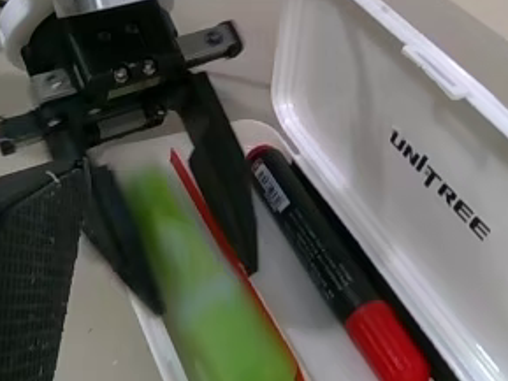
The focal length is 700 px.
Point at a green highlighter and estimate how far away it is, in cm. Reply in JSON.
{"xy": [211, 309], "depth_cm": 25.2}
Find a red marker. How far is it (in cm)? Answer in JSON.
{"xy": [333, 273], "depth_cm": 25.9}
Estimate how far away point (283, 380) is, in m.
0.233
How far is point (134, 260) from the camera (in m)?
0.256
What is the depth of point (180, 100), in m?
0.266
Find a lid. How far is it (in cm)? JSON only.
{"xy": [456, 239], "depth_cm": 23.7}
